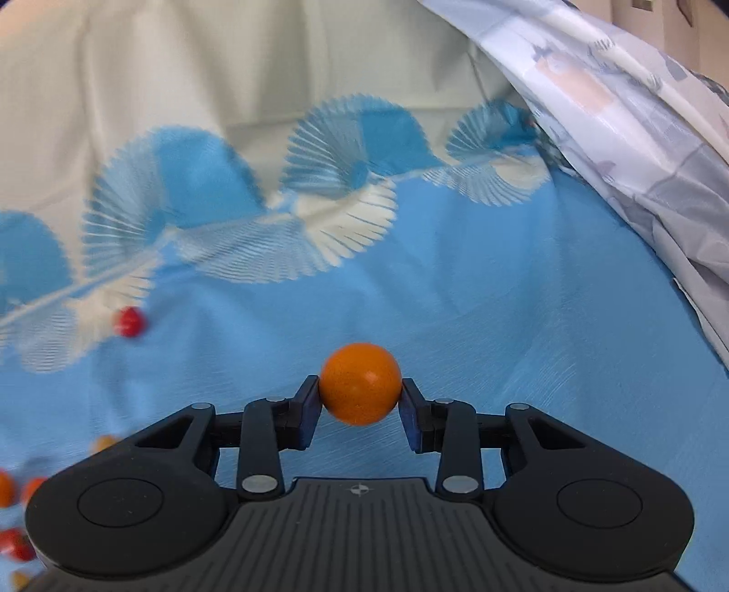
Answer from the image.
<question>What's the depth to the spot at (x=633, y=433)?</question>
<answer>0.161 m</answer>
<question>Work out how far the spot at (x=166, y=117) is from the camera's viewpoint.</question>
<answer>0.322 m</answer>
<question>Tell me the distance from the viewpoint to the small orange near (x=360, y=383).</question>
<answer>0.120 m</answer>
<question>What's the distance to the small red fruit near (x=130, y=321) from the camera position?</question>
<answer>0.269 m</answer>
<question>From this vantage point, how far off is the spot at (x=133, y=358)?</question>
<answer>0.251 m</answer>
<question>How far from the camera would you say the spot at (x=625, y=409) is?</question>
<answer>0.175 m</answer>
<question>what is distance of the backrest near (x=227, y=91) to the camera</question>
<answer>0.336 m</answer>
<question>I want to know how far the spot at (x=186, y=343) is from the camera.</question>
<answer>0.262 m</answer>
